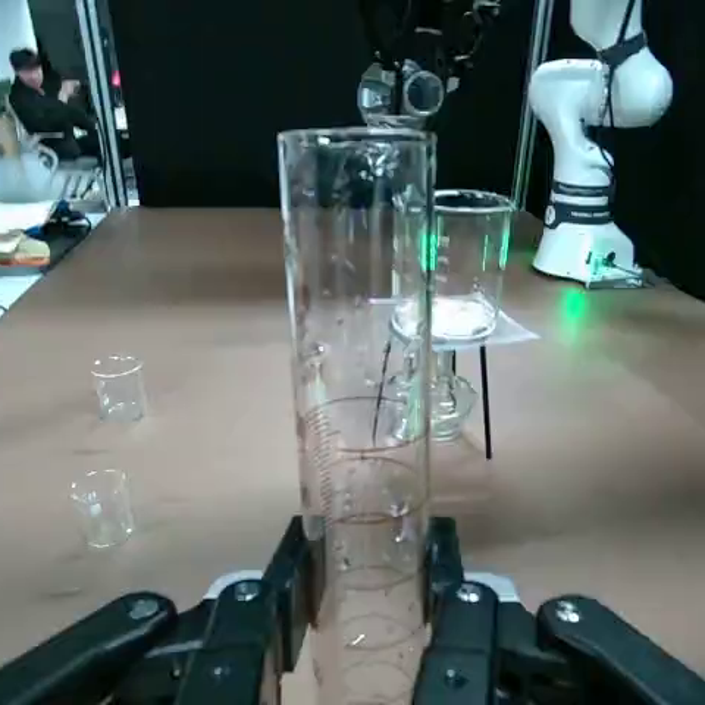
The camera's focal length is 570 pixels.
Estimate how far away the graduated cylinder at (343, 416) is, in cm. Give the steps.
Physical size ≈ 2.9 cm
Edge pixels: (295, 416), (429, 416)
Size in pixels = 429 - 295 = 134 px
Distance = focal length · physical size / size in pixels = 570 · 2.9 / 134 = 12.3 cm
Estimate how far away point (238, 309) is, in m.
0.910
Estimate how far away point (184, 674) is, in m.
0.080
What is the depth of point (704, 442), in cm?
62.0
